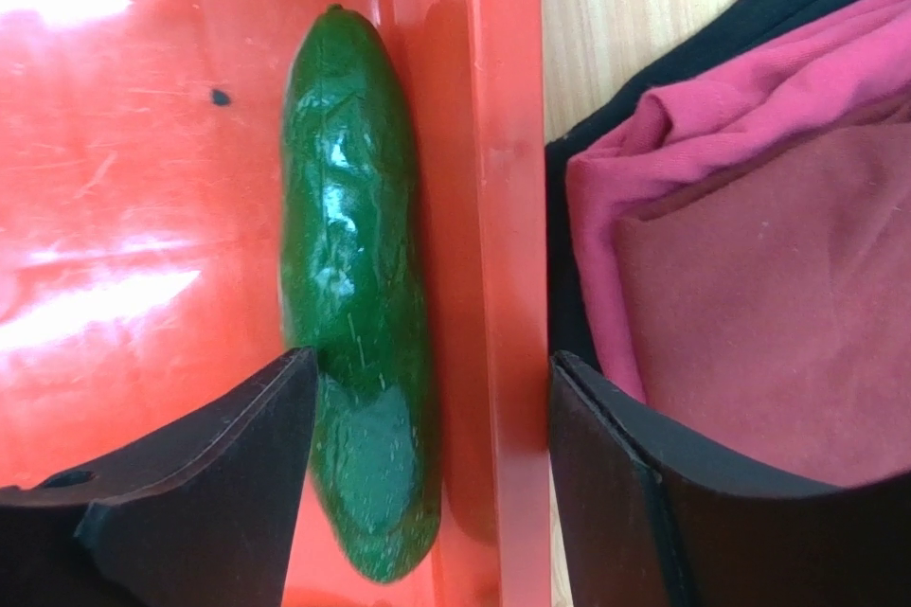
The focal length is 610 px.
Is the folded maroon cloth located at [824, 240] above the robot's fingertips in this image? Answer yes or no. yes
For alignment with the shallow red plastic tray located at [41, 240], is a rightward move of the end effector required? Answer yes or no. no
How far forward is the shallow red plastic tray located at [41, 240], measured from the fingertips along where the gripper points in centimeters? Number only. 4.1
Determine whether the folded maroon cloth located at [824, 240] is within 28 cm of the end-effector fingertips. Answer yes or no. yes
